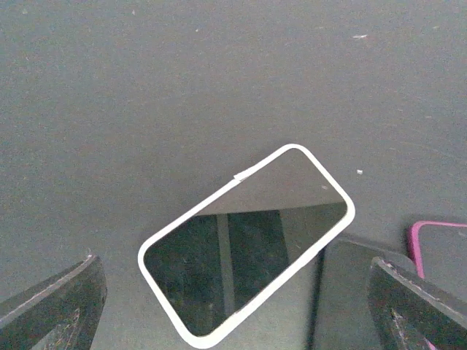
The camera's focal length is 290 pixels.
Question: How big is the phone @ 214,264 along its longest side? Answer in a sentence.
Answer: The longest visible dimension of the phone @ 214,264 is 157 mm.

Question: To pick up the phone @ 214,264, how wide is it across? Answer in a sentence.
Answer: The phone @ 214,264 measures 79 mm across.

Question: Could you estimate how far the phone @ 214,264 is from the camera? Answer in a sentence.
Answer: The phone @ 214,264 sits 194 mm from the camera.

